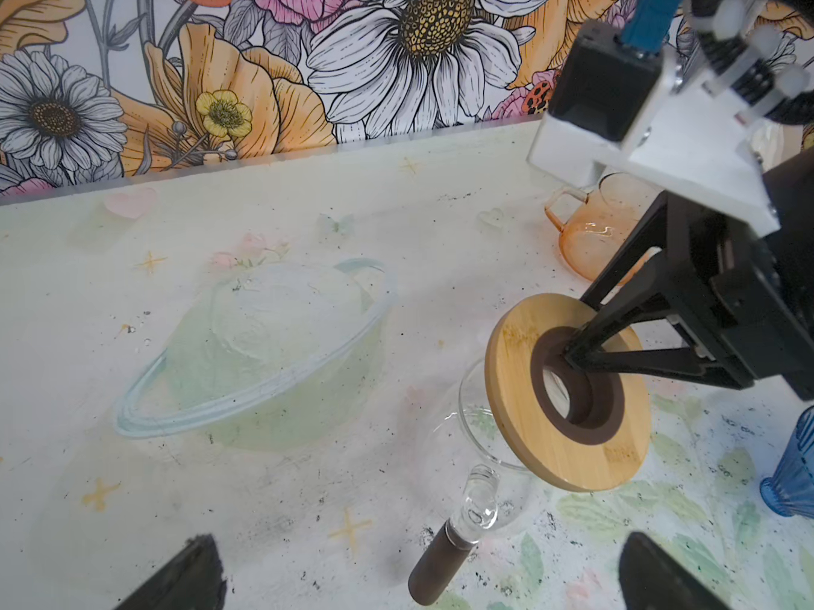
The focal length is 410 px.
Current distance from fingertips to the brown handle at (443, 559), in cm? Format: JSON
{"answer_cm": 16.0}
